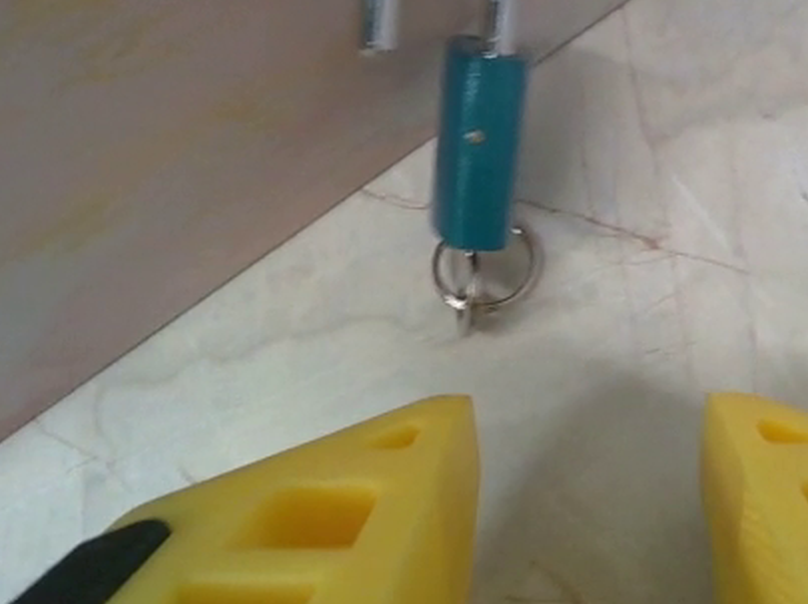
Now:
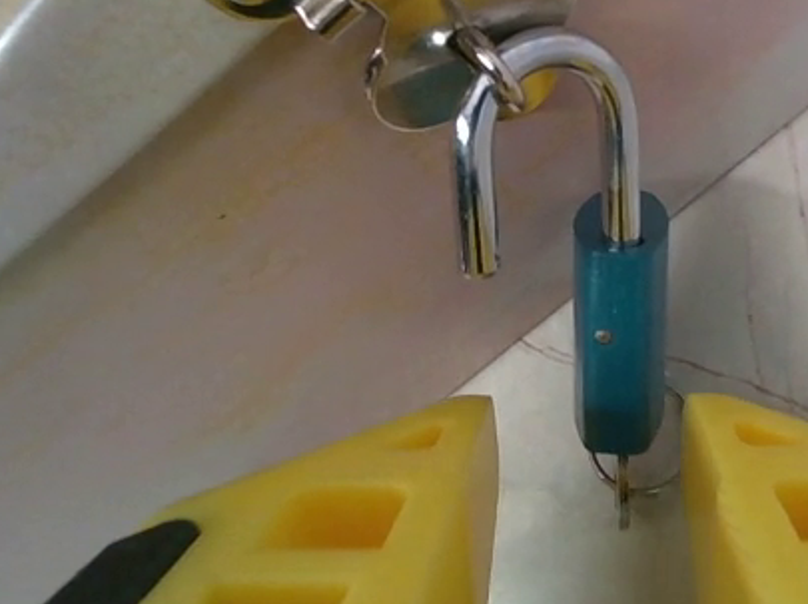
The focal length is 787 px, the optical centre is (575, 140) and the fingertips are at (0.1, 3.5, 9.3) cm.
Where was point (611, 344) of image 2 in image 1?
[483, 144]
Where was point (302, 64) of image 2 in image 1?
out of view
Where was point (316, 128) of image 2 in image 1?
out of view
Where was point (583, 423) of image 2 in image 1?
[444, 227]
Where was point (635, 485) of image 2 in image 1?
[481, 301]
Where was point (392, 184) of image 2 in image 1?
out of view
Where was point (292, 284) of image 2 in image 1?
[161, 76]
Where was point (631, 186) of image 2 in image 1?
[509, 2]
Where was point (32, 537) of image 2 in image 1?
out of view
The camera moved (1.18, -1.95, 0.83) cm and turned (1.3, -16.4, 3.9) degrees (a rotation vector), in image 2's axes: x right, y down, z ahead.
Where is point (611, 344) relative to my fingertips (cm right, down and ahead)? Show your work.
Same point in image 1: (483, 144)
Lens distortion: small
Without the rotation = (483, 144) rotated by (-1.3, 16.4, -3.9) degrees = (711, 161)
Shift in y = 161 − 344 = -183 px
Pixels from centre = 161 − 140 = 21 px
Depth = (focal length × move down − pixels from centre × move ahead) ÷ shift = (787 × (-1.95) − 21 × 0.83) ÷ (-183) = (-1534.65 − 17.43) ÷ (-183) = -1552.08 ÷ (-183) = 8.5 cm
Right of the camera = (x − centre x) × depth ÷ focal length = (611 − 575) × 8.5 ÷ 787 = 0.4 cm
Down from the camera = (y − centre y) × depth ÷ focal length = (344 − 140) × 8.5 ÷ 787 = 2.2 cm
From the fingertips = (right, down, depth) − fingertips = (0.4, 2.2, 8.5) − (0.1, 3.5, 9.3) = (0.3, -1.3, -0.8) cm
Between the fingers? maybe
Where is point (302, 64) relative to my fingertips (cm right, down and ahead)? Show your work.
Same point in image 1: out of view, so can't triangulate
Depth by eye ≈ 7.3 cm
Right of the camera = (x − centre x) × depth ÷ focal length = (302 − 575) × 7.3 ÷ 787 = -2.5 cm
Down from the camera = (y − centre y) × depth ÷ focal length = (64 − 140) × 7.3 ÷ 787 = -0.7 cm
From the fingertips = (right, down, depth) − fingertips = (-2.5, -0.7, 7.3) − (0.1, 3.5, 9.3) = (-2.6, -4.2, -2.0) cm
Between the fingers? no
